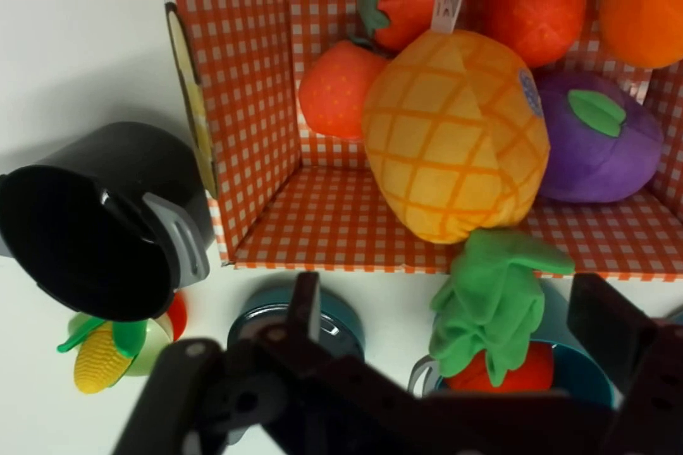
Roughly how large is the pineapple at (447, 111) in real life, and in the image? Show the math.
True span ~ 9.0 cm
Endpoints: (424, 33), (483, 227)
Span in the image = sqrt((483 - 424)**2 + (227 - 33)**2) = 203 px
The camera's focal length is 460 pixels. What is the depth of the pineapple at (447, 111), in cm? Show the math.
Distance from the camera = focal length * true span / span in the image = 460 * 9.0 / 203 = 20.4 cm
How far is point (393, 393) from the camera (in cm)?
8.8
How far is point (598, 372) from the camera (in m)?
0.295
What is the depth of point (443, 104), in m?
0.191
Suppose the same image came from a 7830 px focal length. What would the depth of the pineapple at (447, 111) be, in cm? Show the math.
Distance from the camera = focal length * true span / span in the image = 7830 * 9.0 / 203 = 347.1 cm
